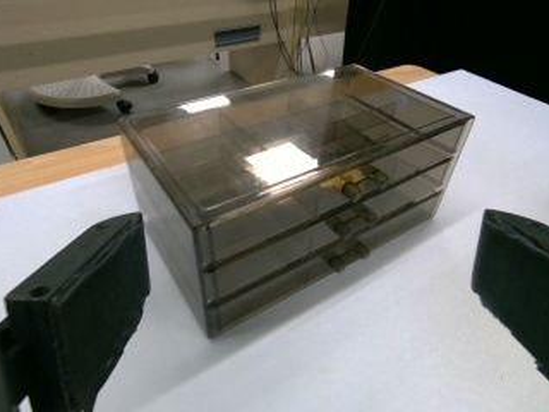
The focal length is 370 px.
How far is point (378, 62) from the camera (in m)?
1.406
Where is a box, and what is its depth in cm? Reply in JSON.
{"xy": [292, 191], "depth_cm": 21.4}
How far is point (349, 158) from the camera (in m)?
0.239
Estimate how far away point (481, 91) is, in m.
0.579
